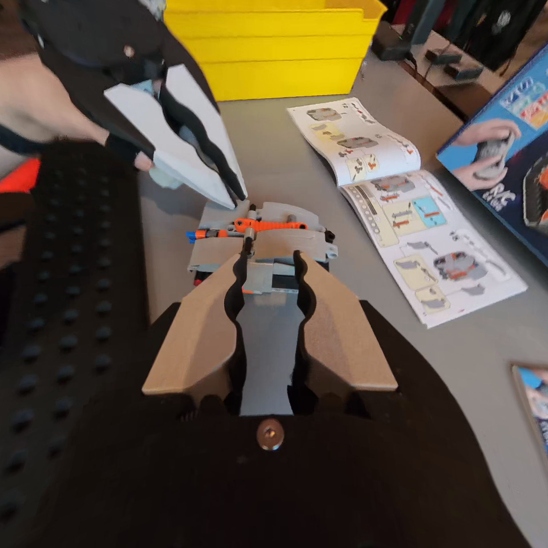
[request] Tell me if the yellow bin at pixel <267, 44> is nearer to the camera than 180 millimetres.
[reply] No.
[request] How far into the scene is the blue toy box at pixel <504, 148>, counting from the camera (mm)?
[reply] Approx. 240 millimetres.
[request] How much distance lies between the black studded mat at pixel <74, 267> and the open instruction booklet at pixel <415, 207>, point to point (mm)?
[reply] Approx. 356 millimetres.
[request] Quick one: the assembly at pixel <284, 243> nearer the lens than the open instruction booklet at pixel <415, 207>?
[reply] Yes.
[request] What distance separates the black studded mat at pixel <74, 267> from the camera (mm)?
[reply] Approx. 200 millimetres.
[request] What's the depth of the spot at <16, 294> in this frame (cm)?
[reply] Approx. 18.7 centimetres.
